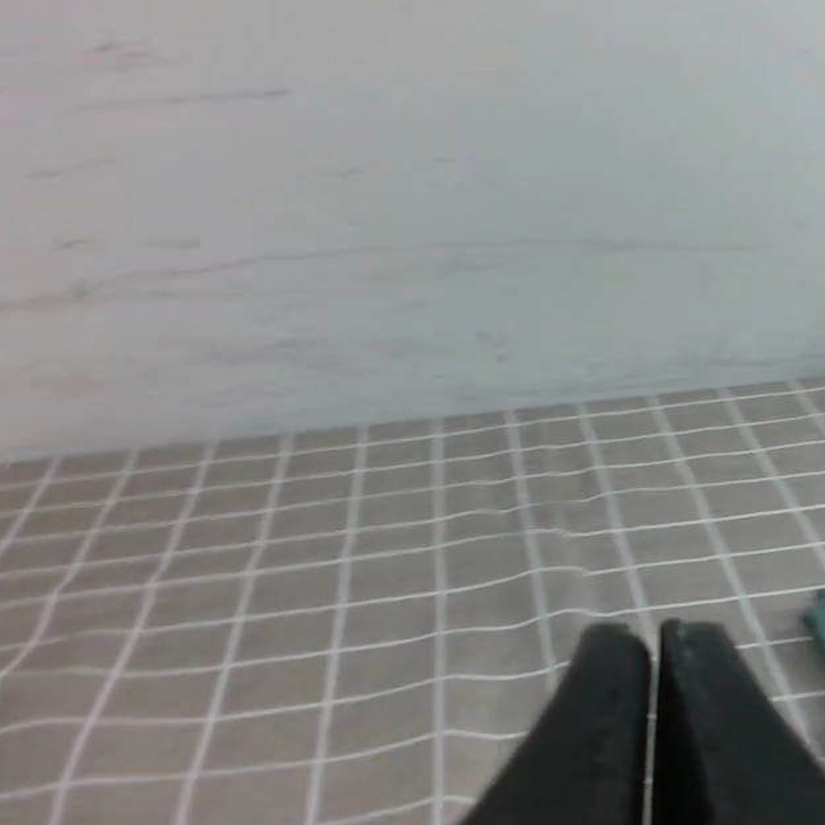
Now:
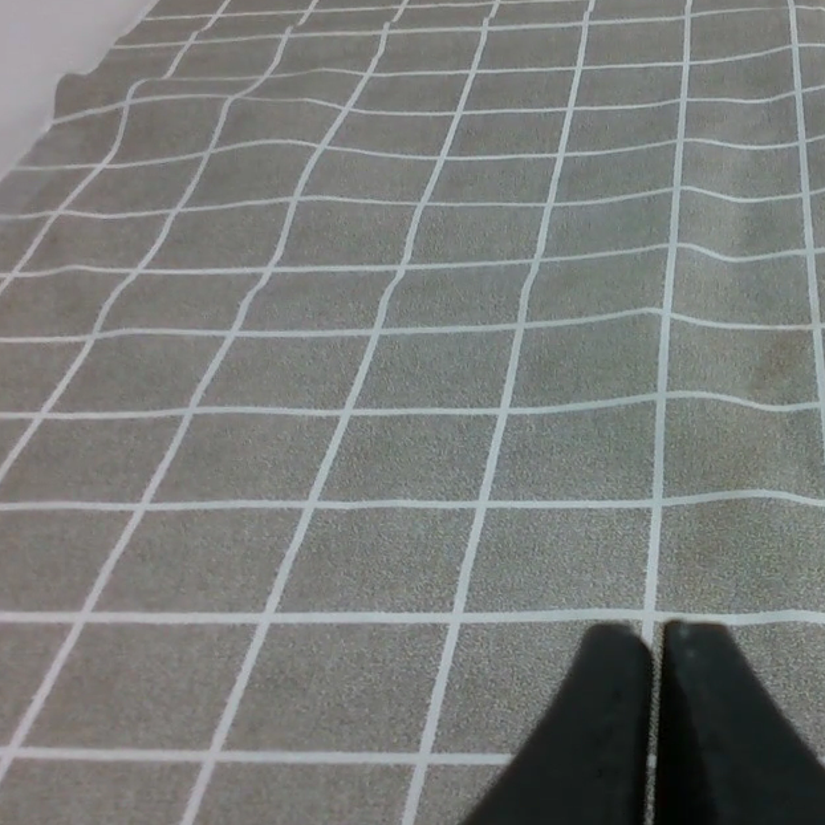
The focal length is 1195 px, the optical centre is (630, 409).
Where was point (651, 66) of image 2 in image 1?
[409, 599]
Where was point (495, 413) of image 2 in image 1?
out of view
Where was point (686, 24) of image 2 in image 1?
[438, 554]
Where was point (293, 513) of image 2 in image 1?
out of view
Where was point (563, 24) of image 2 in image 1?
[323, 562]
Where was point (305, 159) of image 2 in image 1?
[74, 738]
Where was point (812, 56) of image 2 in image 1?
[552, 579]
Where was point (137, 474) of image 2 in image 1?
out of view
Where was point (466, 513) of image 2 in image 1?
out of view
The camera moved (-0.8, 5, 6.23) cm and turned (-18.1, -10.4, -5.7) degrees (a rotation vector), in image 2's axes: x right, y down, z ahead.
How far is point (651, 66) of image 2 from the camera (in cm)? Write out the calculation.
Same point in image 1: (409, 599)
Lens distortion: small
Without the rotation = (409, 599) rotated by (18.1, 10.4, 5.7) degrees = (631, 206)
Shift in y = 206 - 66 = 140 px
Pixels from centre = 206 - 409 = -203 px
Depth = (focal length × move down - pixels from centre × move ahead) / shift = (1195 × 5 - (-203) × 6.23) / 140 = (5975 - (-1264.69)) / 140 = 7239.69 / 140 = 51.7 cm
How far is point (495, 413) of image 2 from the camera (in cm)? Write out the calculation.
Same point in image 1: out of view, so can't triangulate
Depth by eye ≈ 35.1 cm
